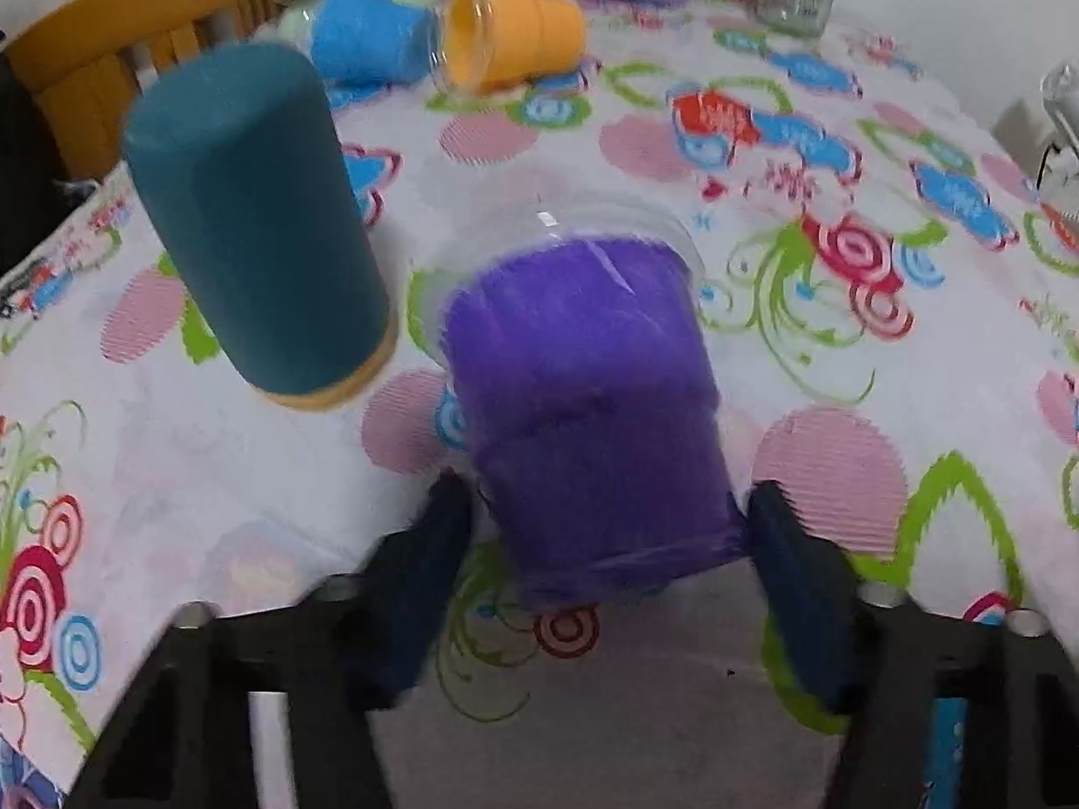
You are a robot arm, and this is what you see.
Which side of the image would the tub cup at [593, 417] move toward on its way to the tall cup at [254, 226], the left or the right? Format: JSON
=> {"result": "left"}
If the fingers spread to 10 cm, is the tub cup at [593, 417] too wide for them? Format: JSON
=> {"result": false}
